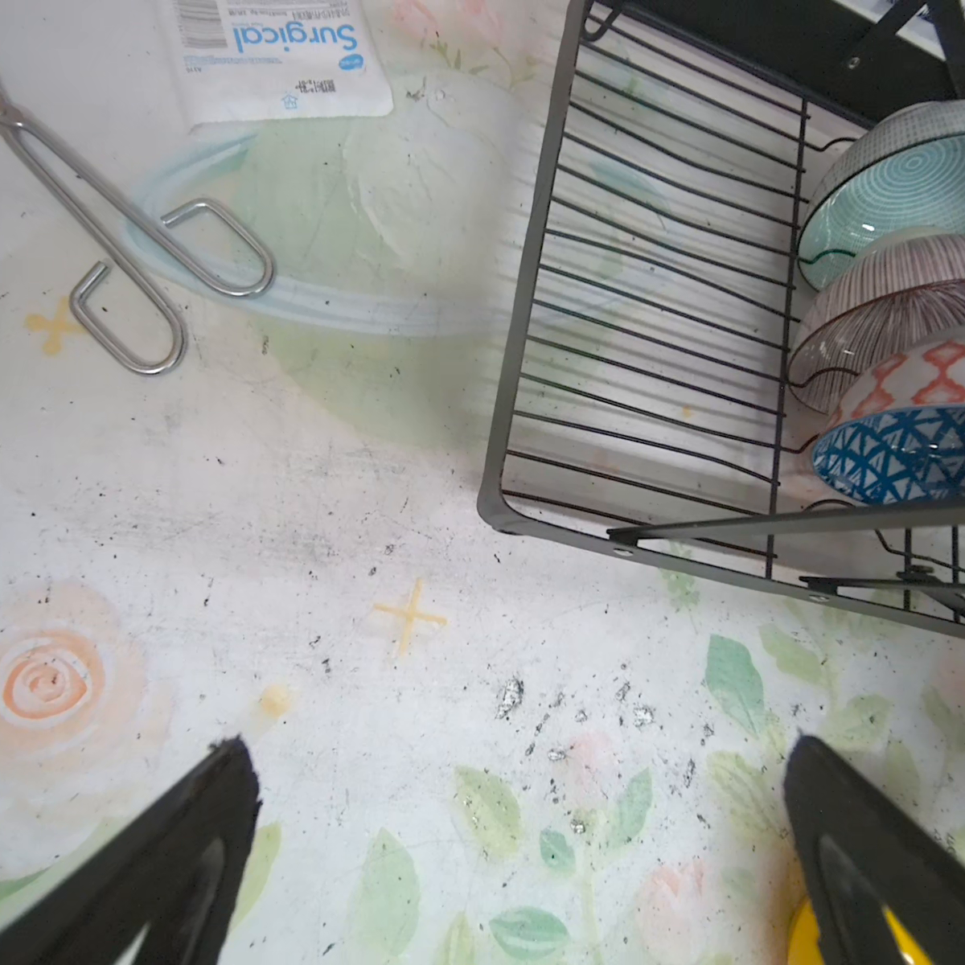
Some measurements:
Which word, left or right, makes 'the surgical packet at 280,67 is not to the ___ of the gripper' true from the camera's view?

Right

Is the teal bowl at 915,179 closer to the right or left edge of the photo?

Right

